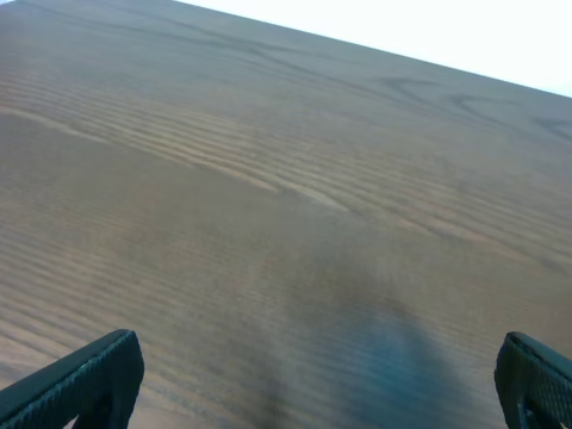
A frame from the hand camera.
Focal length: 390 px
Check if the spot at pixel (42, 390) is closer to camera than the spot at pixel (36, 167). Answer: Yes
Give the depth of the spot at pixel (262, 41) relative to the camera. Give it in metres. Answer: I'd estimate 0.541 m.
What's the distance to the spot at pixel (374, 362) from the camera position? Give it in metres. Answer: About 0.232 m.
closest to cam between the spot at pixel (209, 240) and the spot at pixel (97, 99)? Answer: Should be the spot at pixel (209, 240).
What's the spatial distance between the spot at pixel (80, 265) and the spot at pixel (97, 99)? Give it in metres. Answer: The distance is about 0.210 m.
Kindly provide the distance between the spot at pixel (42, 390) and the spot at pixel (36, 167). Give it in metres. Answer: The distance is about 0.312 m.
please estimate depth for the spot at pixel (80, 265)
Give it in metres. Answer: The camera is 0.267 m from the spot at pixel (80, 265).
